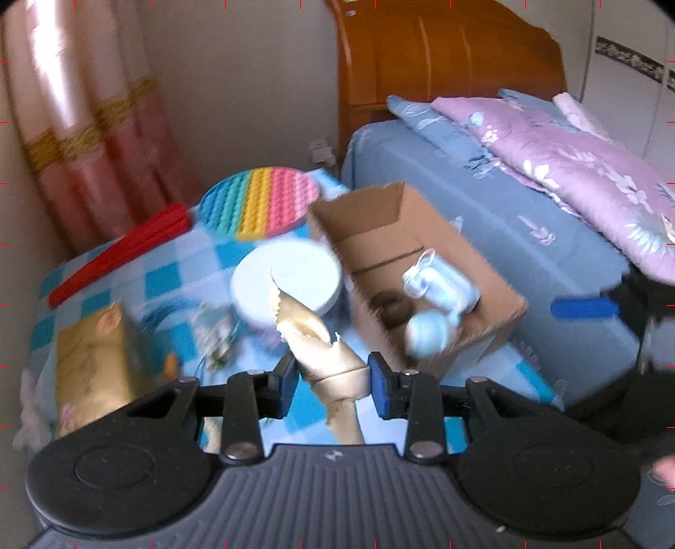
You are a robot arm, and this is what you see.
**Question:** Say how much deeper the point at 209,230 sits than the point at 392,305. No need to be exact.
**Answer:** 12 centimetres

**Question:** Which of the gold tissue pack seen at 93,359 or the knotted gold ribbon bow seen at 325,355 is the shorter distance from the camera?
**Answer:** the knotted gold ribbon bow

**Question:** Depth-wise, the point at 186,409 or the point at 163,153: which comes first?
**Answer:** the point at 186,409

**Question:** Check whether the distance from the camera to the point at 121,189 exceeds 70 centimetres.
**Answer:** no

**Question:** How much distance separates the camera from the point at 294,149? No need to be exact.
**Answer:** 122 centimetres

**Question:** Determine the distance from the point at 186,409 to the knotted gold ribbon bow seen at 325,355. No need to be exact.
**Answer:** 7 centimetres

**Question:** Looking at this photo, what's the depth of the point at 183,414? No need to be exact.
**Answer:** 7 centimetres

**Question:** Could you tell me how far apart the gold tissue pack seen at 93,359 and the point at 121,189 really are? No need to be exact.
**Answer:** 40 centimetres

